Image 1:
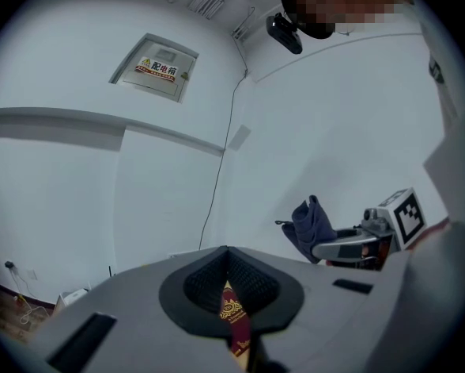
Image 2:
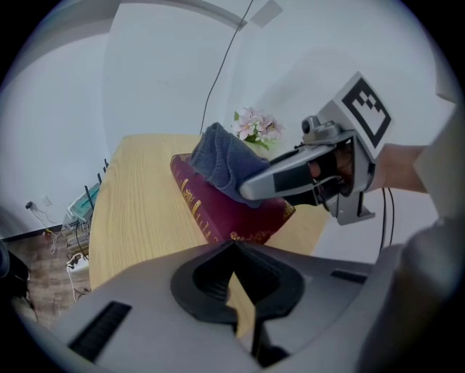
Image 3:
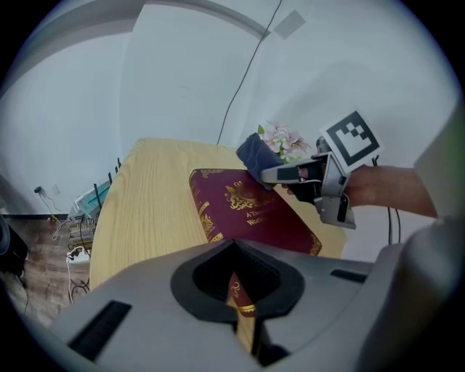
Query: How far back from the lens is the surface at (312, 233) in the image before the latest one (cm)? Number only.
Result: 22.2
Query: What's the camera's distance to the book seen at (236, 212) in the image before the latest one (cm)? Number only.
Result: 14.3
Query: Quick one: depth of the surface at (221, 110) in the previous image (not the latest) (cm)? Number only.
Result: 60.7
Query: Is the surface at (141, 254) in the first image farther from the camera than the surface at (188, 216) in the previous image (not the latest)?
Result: yes
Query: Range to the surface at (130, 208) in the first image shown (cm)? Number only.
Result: 53.0
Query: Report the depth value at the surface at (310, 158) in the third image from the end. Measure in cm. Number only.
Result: 53.1
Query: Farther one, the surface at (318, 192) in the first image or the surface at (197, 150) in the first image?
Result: surface at (197, 150) in the first image
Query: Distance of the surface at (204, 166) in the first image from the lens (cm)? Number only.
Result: 80.7
